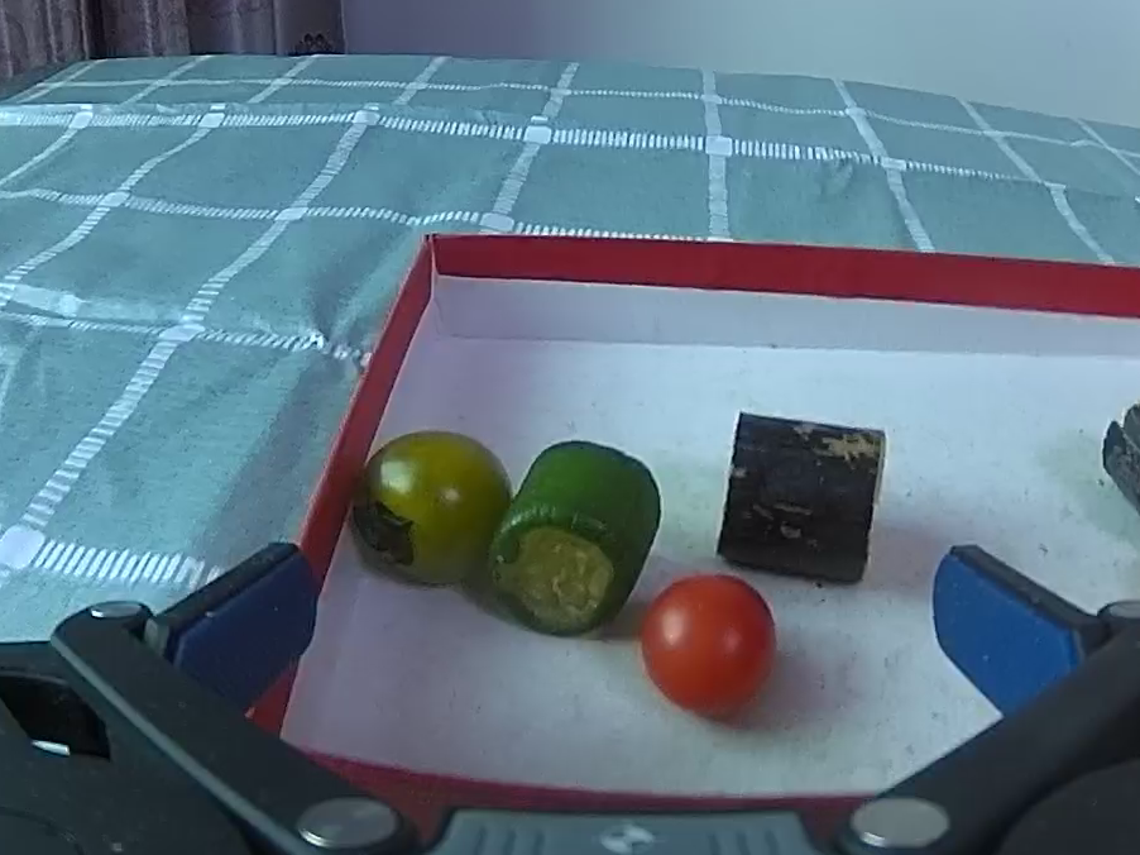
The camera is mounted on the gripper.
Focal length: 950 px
(1) If the green tomato located at 431,502 should be pushed away from the red tomato located at 704,639, do the fingers go on its right or left side in the camera image?
Solution: right
(2) Of the two upright gridlines in a rule-of-thirds overlay, which one, right or left, is more distant from the red-rimmed white tray located at 992,376?
Solution: left
(3) Swinging the camera right or left would put the red-rimmed white tray located at 992,376 farther from the centre of view. Which is it?
Solution: left
(4) To slide the green tomato located at 431,502 away from the red tomato located at 704,639, which way should I push it, right or left, from the camera's view?
Solution: left
